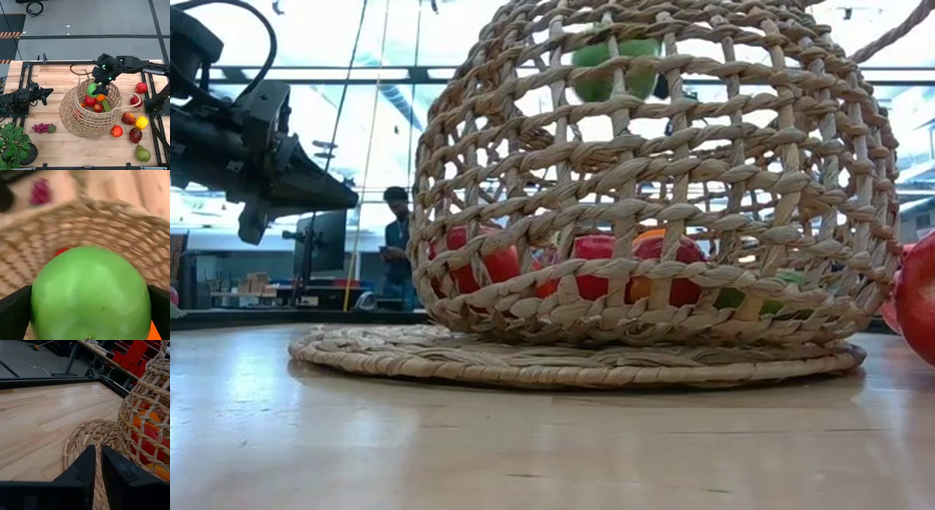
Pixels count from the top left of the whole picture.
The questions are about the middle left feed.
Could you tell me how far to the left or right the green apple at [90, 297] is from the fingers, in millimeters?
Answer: left 4 mm
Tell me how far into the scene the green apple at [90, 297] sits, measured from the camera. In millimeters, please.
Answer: 78 mm
